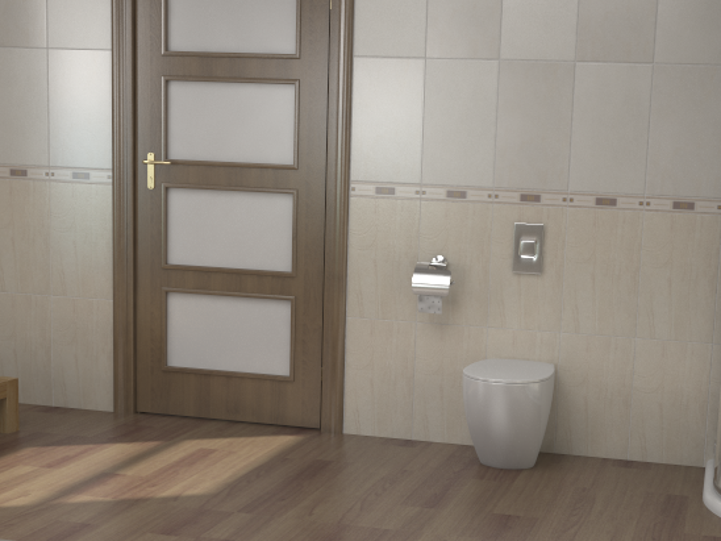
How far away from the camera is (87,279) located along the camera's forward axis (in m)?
5.29

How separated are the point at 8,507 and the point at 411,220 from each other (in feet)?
6.28

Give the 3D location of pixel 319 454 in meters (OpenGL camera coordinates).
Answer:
(-0.16, -0.73, -4.62)

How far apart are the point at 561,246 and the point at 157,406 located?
1.94 metres

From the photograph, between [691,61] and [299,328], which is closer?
[691,61]

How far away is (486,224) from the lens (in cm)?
472

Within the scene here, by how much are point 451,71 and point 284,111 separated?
0.74 metres

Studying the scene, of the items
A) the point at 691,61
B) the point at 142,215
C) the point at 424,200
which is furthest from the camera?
the point at 142,215

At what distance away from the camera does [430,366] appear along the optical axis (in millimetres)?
4842

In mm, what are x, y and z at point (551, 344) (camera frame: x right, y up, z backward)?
(775, -297, -4677)

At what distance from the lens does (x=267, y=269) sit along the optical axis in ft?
16.6

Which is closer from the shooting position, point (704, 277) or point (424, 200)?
point (704, 277)

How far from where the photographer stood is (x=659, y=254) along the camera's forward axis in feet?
14.8

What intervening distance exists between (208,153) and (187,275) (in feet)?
1.75

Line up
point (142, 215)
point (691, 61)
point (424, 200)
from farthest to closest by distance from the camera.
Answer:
point (142, 215) > point (424, 200) > point (691, 61)

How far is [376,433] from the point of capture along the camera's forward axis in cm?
494

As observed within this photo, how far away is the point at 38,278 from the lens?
537 cm

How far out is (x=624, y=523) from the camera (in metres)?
3.77

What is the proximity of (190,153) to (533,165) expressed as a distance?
1.49 metres

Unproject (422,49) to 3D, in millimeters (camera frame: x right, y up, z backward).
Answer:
(255, 883, -4748)

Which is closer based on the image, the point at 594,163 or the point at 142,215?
the point at 594,163

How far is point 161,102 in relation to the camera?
16.8 feet

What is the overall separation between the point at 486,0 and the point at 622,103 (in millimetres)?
678
